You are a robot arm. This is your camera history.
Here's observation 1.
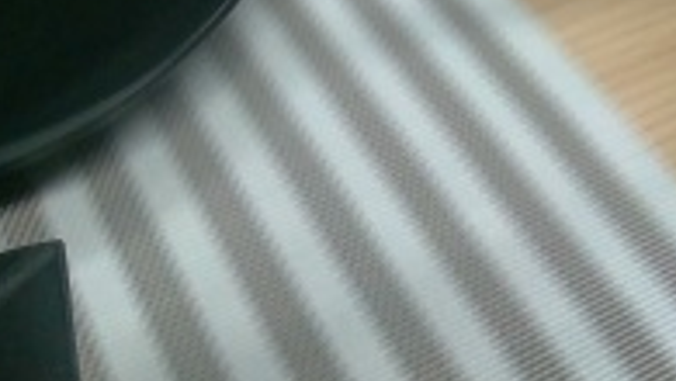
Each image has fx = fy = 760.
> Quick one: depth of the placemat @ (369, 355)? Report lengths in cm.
16.7
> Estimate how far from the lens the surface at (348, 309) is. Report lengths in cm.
17.3
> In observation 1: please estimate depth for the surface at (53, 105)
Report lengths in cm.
17.6
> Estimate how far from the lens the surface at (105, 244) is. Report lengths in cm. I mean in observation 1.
18.0
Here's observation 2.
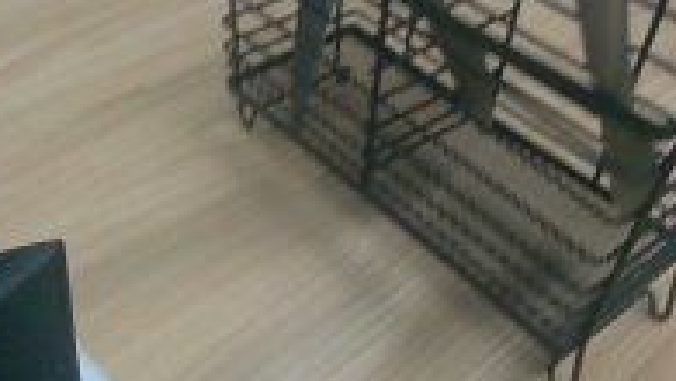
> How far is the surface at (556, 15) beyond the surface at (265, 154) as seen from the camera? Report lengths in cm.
10.6
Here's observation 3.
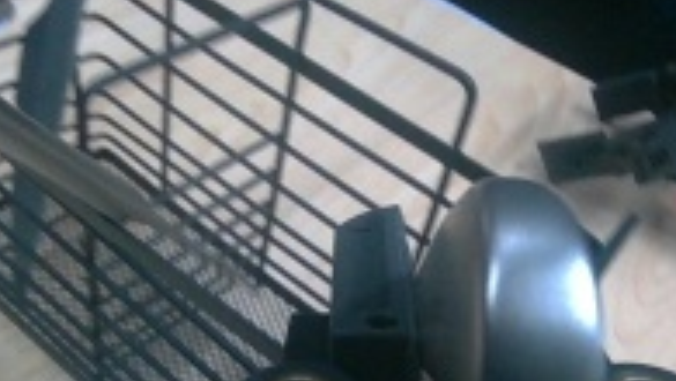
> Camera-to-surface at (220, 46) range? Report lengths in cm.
45.9
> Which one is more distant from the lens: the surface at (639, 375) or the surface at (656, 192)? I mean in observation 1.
surface at (656, 192)
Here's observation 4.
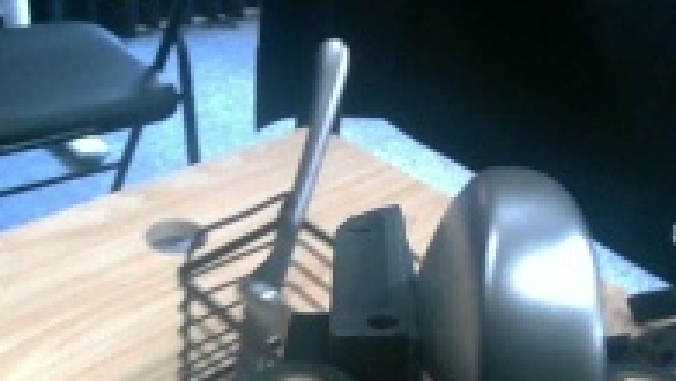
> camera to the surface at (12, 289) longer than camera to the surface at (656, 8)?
No.
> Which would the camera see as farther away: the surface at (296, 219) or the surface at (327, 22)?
surface at (327, 22)
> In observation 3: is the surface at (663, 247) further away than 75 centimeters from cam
No.
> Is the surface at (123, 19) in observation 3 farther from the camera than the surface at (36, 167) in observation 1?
Yes.
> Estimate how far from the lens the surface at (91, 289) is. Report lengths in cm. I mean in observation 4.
55.0
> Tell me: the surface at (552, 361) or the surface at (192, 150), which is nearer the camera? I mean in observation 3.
surface at (552, 361)
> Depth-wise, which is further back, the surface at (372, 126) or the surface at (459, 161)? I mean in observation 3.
surface at (372, 126)
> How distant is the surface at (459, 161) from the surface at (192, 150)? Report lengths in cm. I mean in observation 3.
20.9
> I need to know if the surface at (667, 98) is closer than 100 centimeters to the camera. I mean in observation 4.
No.
